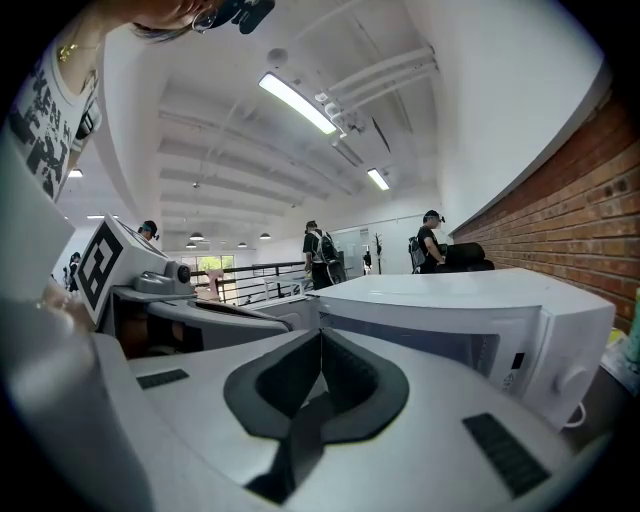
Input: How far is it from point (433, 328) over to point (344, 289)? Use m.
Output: ~0.18 meters.
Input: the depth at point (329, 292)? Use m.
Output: ~0.29 meters.
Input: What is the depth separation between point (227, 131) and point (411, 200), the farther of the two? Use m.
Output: ~2.25 meters.
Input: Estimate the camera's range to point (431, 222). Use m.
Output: ~1.83 meters.
